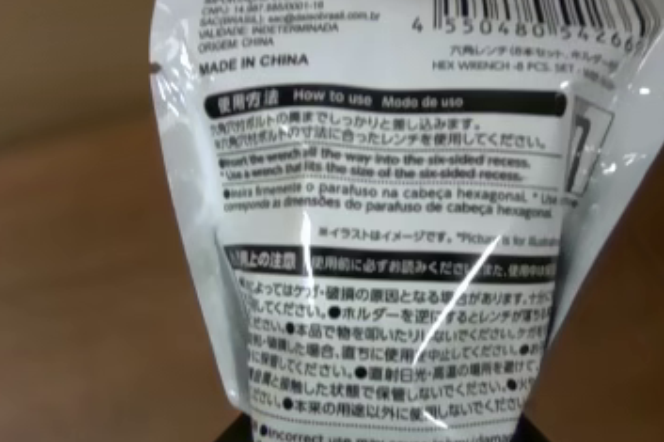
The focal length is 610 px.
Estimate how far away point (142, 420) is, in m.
0.333
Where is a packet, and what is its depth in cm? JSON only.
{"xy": [416, 110], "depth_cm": 7.5}
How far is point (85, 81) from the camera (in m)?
0.407
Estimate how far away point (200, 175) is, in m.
0.080
